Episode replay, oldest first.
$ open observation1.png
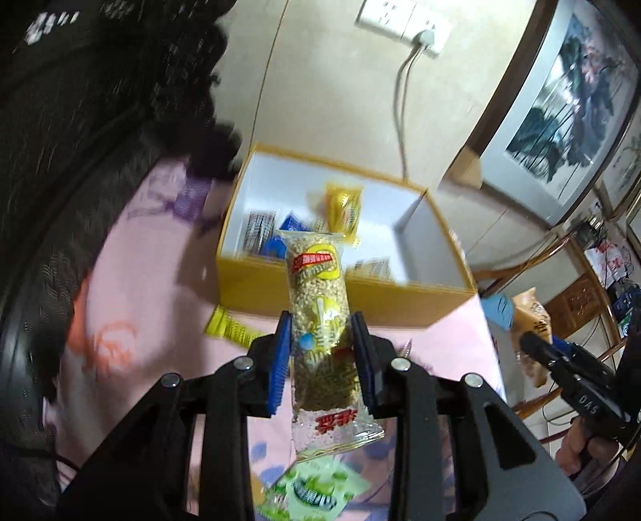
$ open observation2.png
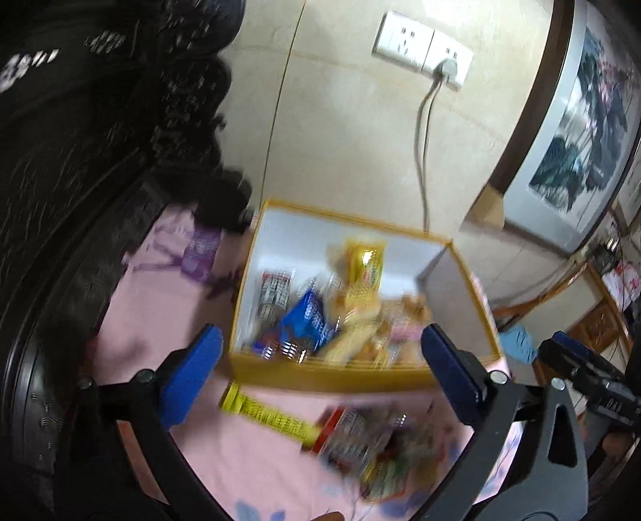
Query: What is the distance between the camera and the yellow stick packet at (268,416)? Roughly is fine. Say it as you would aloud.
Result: twenty-three centimetres
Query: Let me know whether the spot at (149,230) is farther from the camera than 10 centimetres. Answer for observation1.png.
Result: yes
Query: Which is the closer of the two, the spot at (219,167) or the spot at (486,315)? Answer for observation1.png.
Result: the spot at (219,167)
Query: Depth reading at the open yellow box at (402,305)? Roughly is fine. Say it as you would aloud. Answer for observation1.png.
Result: twenty-nine centimetres
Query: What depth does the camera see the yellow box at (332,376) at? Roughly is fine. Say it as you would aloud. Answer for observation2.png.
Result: twenty-one centimetres
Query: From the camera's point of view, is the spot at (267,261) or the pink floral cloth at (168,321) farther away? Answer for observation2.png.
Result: the spot at (267,261)
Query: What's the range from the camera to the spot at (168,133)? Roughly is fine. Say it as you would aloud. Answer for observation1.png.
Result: thirty-five centimetres
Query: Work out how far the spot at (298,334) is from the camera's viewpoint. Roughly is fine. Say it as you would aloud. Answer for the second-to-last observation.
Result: eleven centimetres
